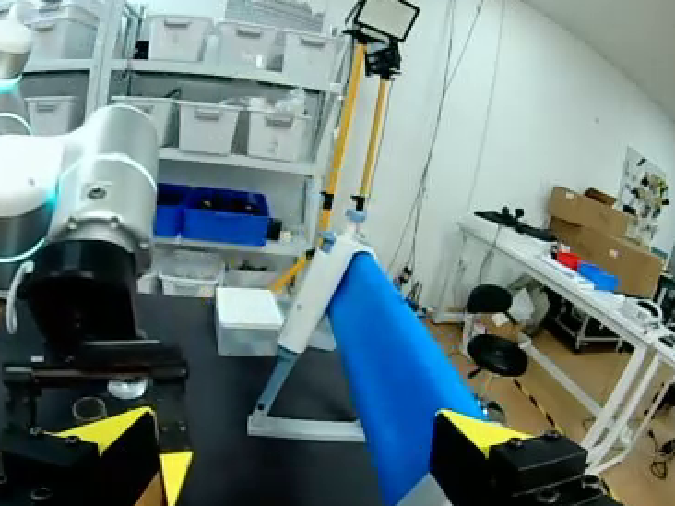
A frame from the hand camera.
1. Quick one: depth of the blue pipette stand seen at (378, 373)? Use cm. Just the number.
23.1
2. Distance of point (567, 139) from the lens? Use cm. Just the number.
291.7
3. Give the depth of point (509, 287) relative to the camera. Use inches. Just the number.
121.4
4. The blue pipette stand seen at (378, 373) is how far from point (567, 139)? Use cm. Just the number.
353.5
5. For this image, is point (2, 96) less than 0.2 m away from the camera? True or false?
false
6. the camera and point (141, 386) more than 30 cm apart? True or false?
true
